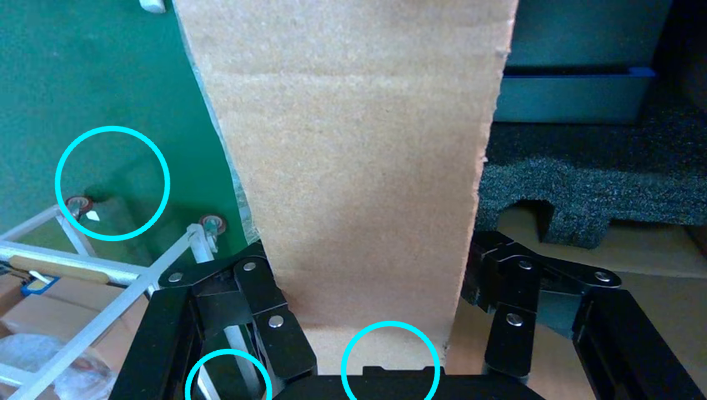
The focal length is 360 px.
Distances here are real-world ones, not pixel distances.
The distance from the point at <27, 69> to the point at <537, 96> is 1.709 metres.
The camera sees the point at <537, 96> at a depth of 0.303 metres.
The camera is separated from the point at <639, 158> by 0.265 metres.
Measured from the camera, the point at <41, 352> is 0.942 metres away.
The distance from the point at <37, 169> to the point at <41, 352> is 1.100 metres.
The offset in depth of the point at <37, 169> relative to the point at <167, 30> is 0.599 metres.
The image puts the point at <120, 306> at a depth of 1.016 metres.
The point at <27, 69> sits 1.297 metres from the camera.
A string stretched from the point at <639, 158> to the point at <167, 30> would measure 1.191 metres.
